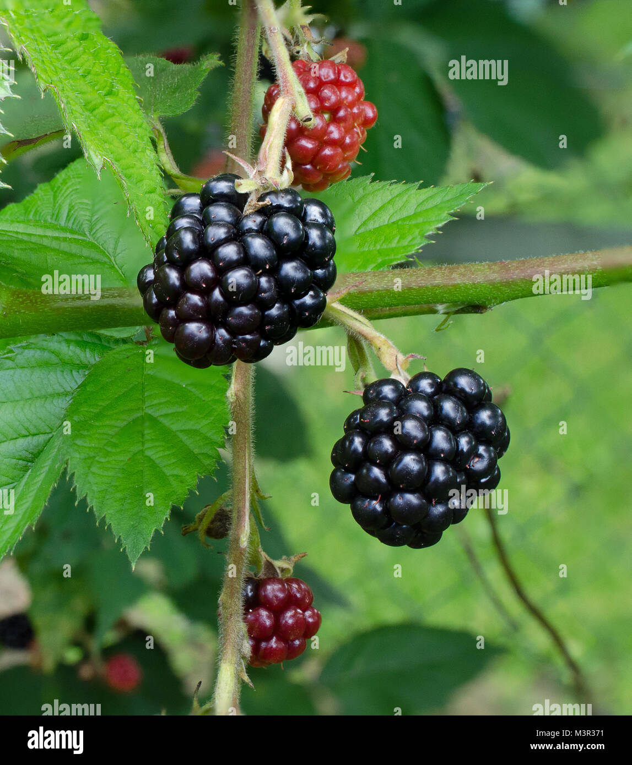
Please determine how far apart the green leaf @ (143, 436) and the ripe black blackberry @ (239, 272) are. (in m) Digits only.
0.036
Depth of the spot at (439, 157) from the viewer in m? Digits only.
0.223
What's the camera's distance to the ripe black blackberry @ (239, 272) in m? Digits only.
0.124
How far back from the lens is the green leaf @ (143, 436) in m? Digits only.
0.150
i need the depth for the hairy stem @ (235, 547)
(in m) Digits only.
0.141
Measure the hairy stem @ (235, 547) to the unripe red blackberry @ (278, 619), straight line. (in m) Digits only.
0.019
